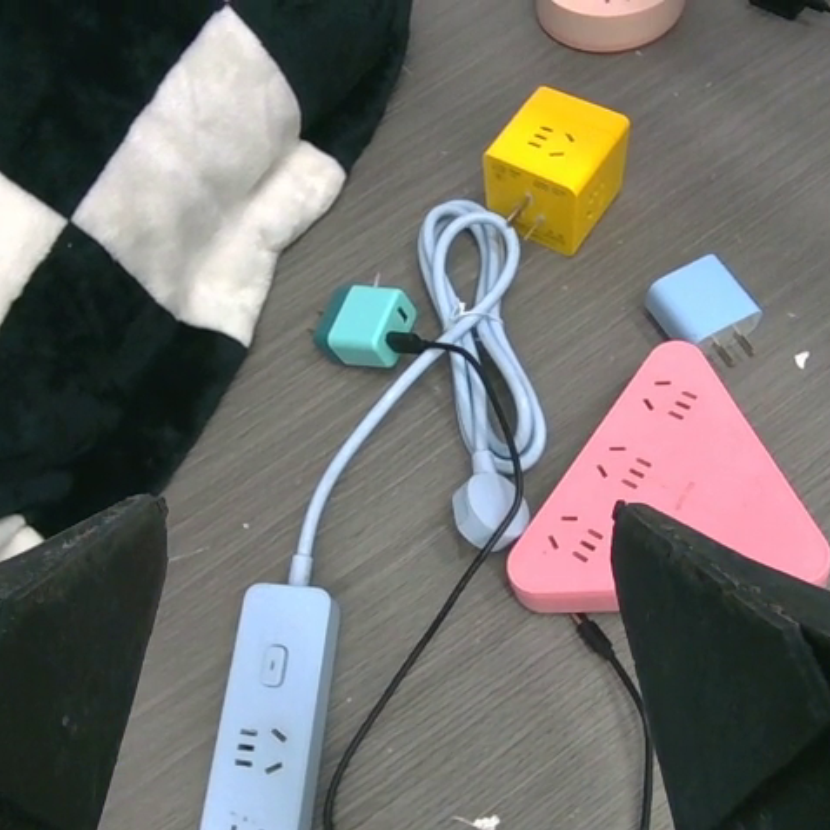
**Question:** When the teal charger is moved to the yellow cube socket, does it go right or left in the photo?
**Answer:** right

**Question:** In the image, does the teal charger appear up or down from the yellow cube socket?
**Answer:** down

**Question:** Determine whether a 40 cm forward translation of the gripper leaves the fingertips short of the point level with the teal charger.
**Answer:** no

